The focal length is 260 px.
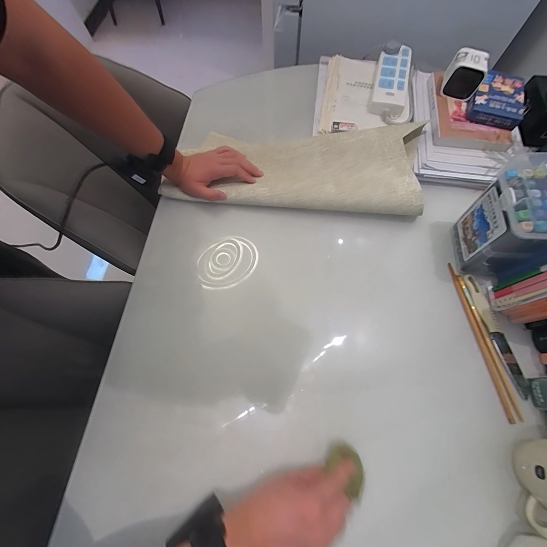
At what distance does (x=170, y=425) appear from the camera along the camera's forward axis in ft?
1.327

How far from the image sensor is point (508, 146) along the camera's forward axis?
0.527m

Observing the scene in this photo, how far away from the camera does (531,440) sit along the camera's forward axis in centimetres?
36.7

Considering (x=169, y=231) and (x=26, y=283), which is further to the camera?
(x=169, y=231)

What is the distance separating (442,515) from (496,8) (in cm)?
94.2

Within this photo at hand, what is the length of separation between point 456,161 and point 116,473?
81.5cm

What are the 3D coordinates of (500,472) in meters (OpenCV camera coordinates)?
(0.325, 0.285, 0.373)

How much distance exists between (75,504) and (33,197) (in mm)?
470

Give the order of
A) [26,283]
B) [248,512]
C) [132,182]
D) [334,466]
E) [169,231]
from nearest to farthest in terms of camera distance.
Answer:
[248,512] < [334,466] < [26,283] < [169,231] < [132,182]

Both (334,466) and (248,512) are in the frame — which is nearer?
(248,512)

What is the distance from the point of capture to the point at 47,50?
0.989ft

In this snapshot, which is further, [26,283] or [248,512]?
[26,283]

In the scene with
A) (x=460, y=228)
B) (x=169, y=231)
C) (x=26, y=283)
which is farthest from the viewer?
(x=169, y=231)

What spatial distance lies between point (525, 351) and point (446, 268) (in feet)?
0.576

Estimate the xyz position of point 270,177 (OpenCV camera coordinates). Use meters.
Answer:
(-0.007, -0.201, 0.544)

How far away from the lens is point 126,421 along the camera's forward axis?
40.6 centimetres

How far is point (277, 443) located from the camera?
399 millimetres

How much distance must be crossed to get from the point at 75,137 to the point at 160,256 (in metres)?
0.290

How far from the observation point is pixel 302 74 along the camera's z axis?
2.327 ft

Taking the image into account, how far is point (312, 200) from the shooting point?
0.503m

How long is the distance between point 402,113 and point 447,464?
0.685 meters

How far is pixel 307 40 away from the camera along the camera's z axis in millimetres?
986

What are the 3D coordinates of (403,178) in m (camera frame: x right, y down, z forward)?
(0.246, -0.179, 0.490)
